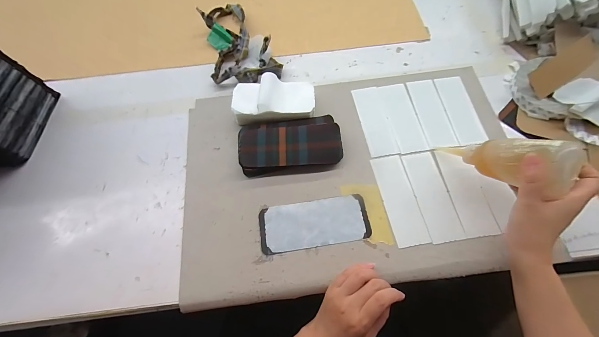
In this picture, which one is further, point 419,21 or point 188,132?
point 419,21

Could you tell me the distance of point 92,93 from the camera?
1.643 feet

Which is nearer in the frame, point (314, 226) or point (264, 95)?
point (314, 226)

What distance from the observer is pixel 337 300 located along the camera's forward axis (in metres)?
0.330

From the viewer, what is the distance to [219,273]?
369mm

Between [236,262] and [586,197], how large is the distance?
0.446 meters

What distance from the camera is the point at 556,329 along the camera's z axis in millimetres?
287

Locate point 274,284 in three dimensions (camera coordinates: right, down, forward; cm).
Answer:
(-3.6, 16.3, 36.0)

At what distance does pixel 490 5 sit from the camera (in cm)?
56.5

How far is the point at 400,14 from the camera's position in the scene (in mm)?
575

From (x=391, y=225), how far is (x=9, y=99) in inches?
26.20

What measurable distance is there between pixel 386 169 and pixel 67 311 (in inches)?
20.01

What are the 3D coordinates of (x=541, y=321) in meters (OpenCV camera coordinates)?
(0.283, 0.179, 0.298)

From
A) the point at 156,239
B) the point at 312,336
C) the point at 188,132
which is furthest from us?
the point at 188,132

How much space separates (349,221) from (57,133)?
1.871 ft

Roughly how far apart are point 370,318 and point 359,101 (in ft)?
1.167

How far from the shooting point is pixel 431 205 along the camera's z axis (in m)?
0.400

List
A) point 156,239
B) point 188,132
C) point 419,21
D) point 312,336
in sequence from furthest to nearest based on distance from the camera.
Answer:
point 419,21 → point 188,132 → point 156,239 → point 312,336

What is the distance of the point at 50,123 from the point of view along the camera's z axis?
19.48 inches

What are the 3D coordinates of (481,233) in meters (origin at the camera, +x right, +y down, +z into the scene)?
(0.269, 0.096, 0.377)

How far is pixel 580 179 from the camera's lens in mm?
307

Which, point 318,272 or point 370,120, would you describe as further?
point 370,120

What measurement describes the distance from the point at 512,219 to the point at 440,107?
0.236 meters
